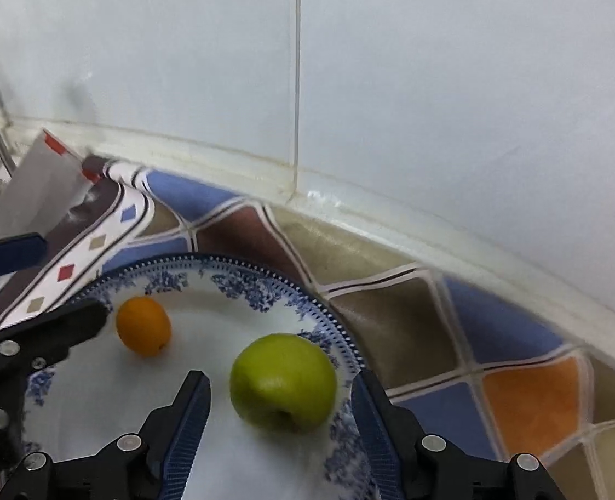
Q1. Taking 5 inches as the threshold, is the plate near x=332, y=327 beyond it from the camera? Return a boolean.
A1. true

Q2. For this image, determine the depth of pixel x=367, y=106. I need it in inches. Answer in a sentence.
A2. Pixel x=367, y=106 sits about 6.2 inches away.

Q3. Would pixel x=36, y=71 be farther from the viewpoint than pixel x=370, y=432? Return a boolean.
A3. true

Q4. Estimate depth: pixel x=526, y=163. I need it in inches. Answer in a sentence.
A4. Pixel x=526, y=163 sits about 5.3 inches away.

Q5. Could you estimate how far pixel x=457, y=403 is from the camera in inches? Answer in a sentence.
A5. It's about 6.6 inches away.

Q6. i need the depth for pixel x=165, y=330
I need it in inches. Tell me briefly.
A6. About 6.7 inches.

Q7. How far does pixel x=76, y=185 lie from the point of view of this shot in inches? Tell me briefly.
A7. 10.1 inches from the camera.

Q8. how far between pixel x=457, y=403 and the plate near x=332, y=327
I need it in inches. Answer in a sentence.
A8. It's about 3.5 inches.

